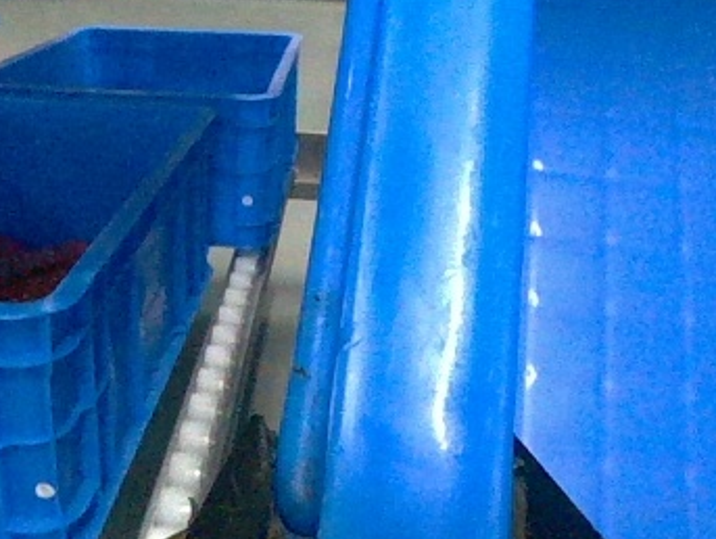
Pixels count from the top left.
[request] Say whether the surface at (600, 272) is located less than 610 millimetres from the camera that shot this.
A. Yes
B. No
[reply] A
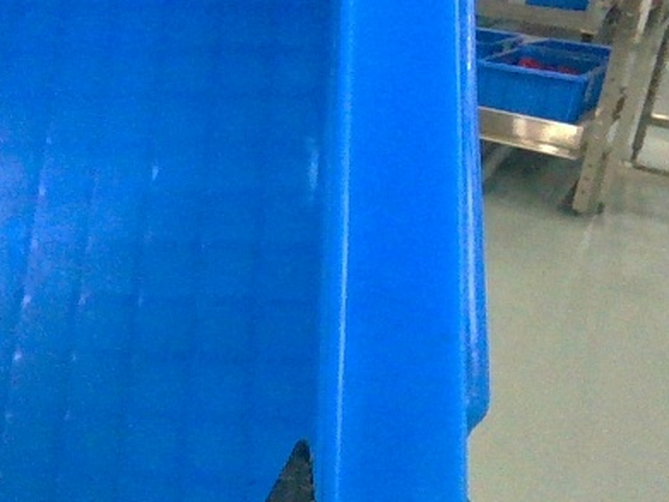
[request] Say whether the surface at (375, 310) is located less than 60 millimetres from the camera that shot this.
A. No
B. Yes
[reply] A
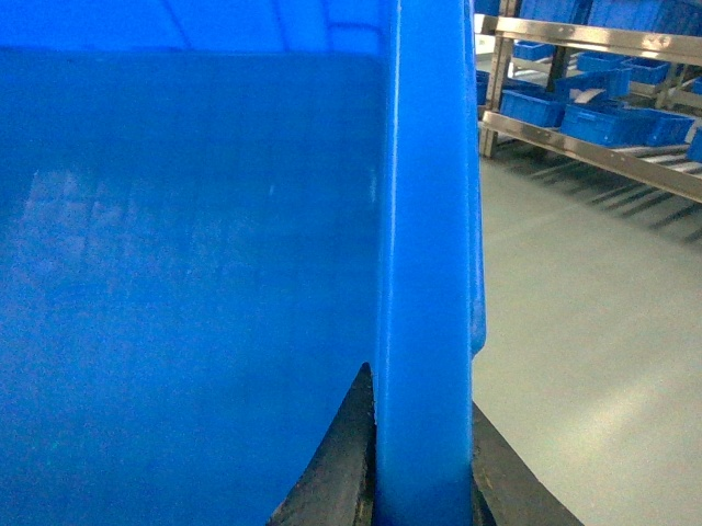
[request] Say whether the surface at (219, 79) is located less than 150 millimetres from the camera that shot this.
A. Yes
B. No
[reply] B
